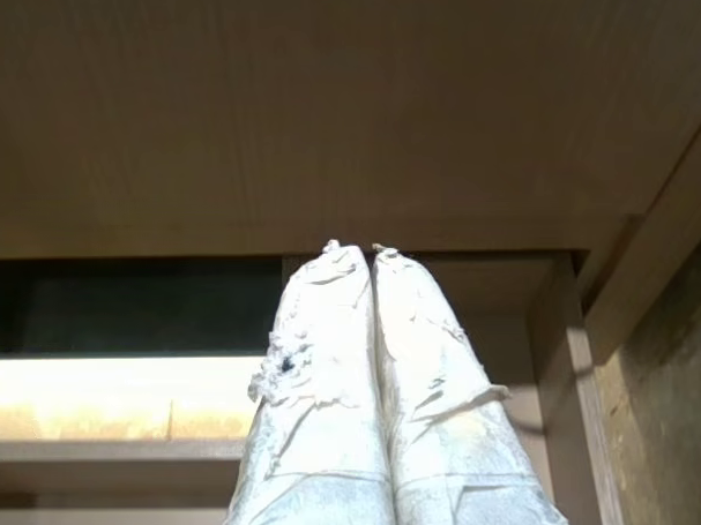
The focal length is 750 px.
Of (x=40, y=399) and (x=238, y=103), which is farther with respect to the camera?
(x=40, y=399)

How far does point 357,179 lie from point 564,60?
170 mm

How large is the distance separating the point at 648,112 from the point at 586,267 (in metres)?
0.217

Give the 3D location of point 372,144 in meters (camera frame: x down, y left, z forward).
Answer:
(-0.083, -0.015, 0.547)

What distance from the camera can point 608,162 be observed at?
573mm

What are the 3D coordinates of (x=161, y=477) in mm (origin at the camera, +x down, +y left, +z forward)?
(199, 176, 670)

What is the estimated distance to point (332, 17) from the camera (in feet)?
1.474

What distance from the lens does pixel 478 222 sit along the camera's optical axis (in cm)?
63.4

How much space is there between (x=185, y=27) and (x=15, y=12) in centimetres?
9.8

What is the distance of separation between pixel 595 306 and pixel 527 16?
0.374m

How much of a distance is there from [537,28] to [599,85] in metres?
0.070

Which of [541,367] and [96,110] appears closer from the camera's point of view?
[96,110]

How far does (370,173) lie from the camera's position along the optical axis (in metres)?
0.573

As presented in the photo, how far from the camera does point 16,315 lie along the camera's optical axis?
870mm

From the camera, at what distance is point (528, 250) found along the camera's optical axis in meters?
0.729

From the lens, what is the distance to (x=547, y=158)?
56.4cm

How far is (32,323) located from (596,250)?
2.070ft

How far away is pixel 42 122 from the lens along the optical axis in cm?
51.1

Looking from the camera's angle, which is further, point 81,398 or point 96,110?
point 81,398

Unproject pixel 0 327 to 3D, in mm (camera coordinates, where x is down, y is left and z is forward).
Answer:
(77, 418, 861)

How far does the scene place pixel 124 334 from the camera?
862 millimetres
